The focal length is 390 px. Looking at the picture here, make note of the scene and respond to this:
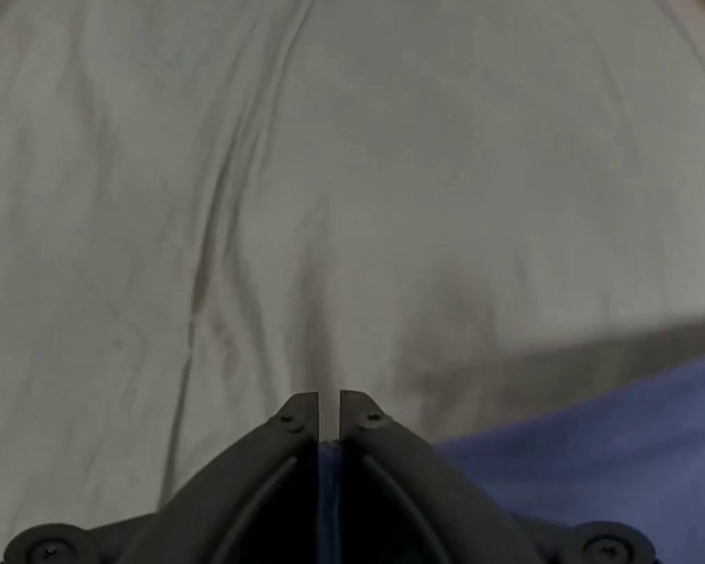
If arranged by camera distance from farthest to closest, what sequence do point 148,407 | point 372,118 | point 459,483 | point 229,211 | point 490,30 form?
1. point 490,30
2. point 372,118
3. point 229,211
4. point 148,407
5. point 459,483

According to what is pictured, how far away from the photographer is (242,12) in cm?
26.0

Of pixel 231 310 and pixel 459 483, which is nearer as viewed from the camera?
pixel 459 483

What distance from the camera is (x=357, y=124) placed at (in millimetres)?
222

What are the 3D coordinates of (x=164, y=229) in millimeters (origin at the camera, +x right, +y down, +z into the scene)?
(-99, -26, 190)

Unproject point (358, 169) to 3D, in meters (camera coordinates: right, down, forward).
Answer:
(0.004, -0.062, 0.210)

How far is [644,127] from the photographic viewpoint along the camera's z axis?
251 millimetres

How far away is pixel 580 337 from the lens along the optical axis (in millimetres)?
186

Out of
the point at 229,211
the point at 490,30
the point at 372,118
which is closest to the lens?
the point at 229,211

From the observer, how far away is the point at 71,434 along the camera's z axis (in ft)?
0.49

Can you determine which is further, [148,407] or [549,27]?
[549,27]

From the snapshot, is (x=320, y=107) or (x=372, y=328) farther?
(x=320, y=107)

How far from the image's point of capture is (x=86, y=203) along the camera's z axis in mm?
191

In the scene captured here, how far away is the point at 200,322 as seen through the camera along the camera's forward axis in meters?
0.17

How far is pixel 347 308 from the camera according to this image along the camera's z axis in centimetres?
18.4

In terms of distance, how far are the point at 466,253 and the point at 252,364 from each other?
0.12 meters

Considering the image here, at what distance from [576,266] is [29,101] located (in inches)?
16.09

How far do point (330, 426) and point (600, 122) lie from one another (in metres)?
0.28

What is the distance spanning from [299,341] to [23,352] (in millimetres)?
152

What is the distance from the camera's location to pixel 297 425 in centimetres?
9.4

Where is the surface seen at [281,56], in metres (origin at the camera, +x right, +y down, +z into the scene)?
(-0.048, -0.157, 0.241)

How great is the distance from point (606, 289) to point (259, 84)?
0.25 m

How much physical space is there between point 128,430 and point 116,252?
0.303 feet
